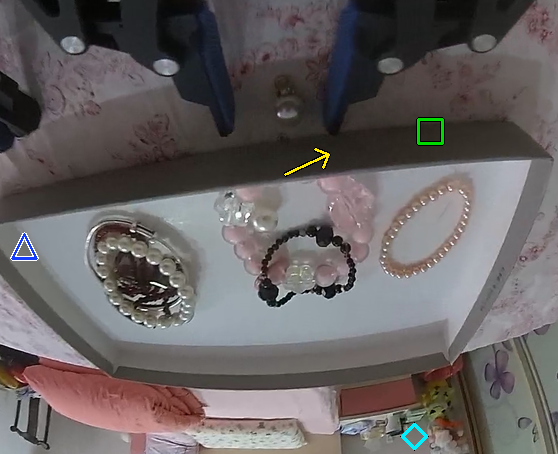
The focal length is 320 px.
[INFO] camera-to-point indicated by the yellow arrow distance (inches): 5
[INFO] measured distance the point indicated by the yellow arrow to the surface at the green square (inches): 2
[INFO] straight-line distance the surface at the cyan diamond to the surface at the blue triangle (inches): 87
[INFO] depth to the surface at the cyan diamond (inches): 63
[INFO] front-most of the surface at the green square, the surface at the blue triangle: surface at the green square
